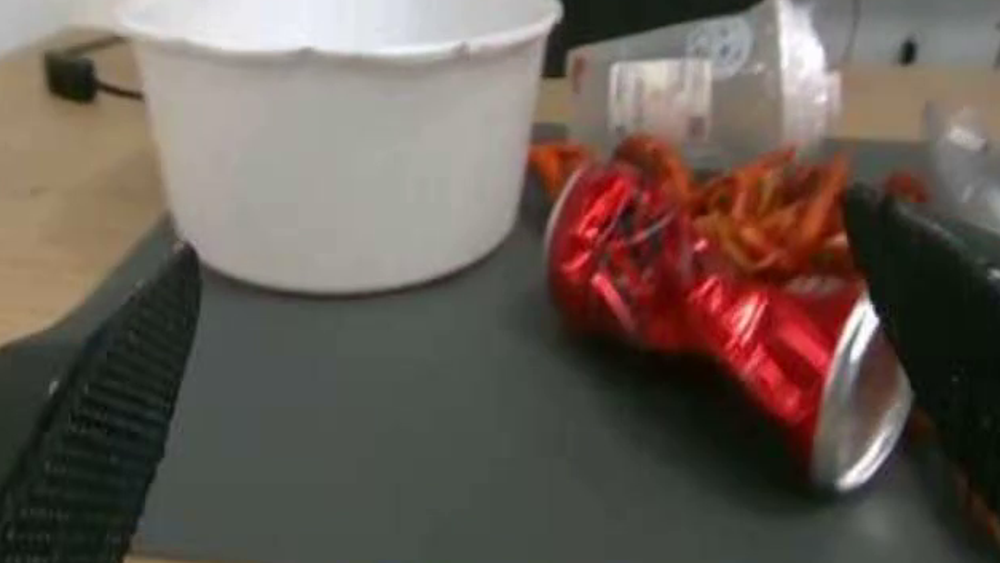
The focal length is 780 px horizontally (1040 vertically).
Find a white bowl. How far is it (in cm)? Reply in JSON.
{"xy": [338, 125], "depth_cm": 31.8}
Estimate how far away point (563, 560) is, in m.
0.221
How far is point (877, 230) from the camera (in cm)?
11.0
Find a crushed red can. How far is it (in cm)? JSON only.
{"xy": [723, 334], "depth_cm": 24.4}
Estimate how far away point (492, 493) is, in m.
0.245
